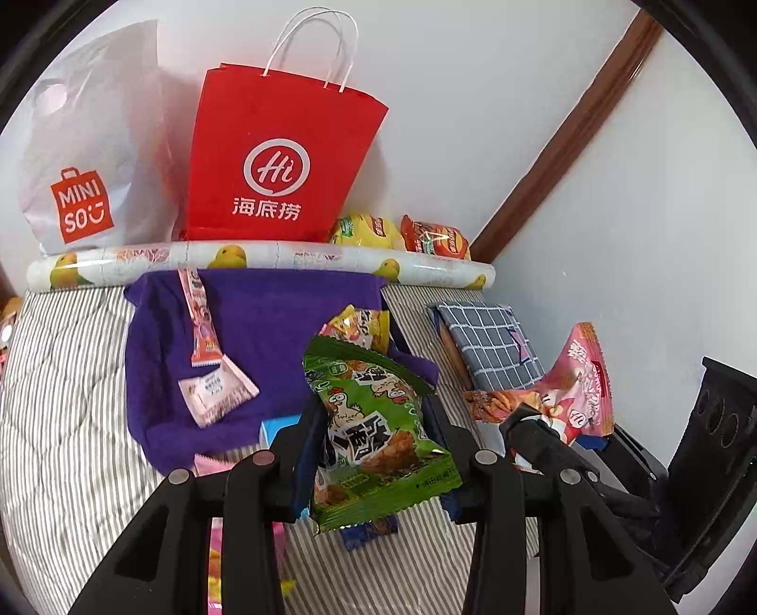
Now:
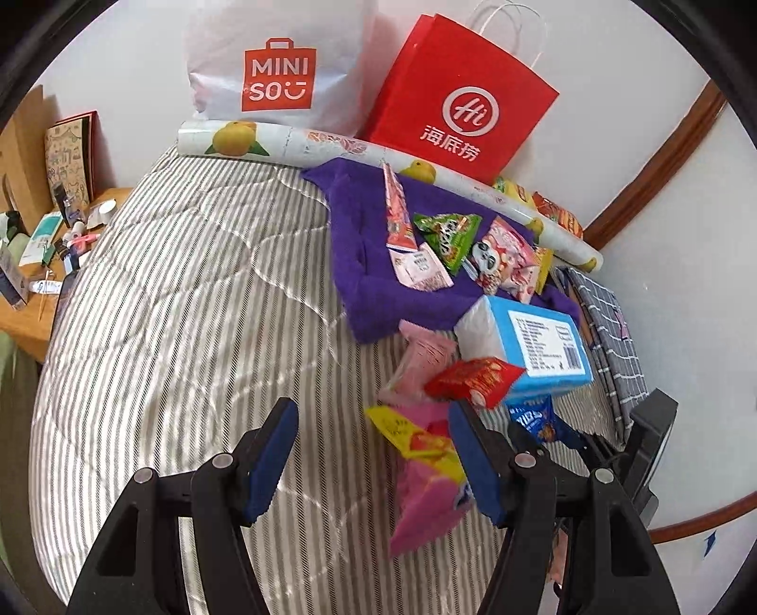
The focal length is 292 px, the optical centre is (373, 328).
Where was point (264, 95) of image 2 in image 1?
[75, 225]
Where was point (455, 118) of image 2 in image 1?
[261, 182]
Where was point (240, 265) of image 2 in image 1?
[82, 416]
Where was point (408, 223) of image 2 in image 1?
[208, 335]
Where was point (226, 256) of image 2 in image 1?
[72, 408]
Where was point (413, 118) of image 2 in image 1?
[218, 195]
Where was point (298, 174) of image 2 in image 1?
[122, 294]
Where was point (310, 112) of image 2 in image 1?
[115, 230]
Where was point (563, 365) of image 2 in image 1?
hidden
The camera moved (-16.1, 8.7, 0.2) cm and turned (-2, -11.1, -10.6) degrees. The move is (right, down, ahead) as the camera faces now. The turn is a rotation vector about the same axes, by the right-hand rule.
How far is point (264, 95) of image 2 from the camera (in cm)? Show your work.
In image 1: (75, 225)
Lens distortion: too large to triangulate
Estimated depth ≈ 25.1 cm
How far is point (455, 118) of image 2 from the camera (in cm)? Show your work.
In image 1: (261, 182)
Lens distortion: too large to triangulate
Estimated depth ≈ 32.7 cm
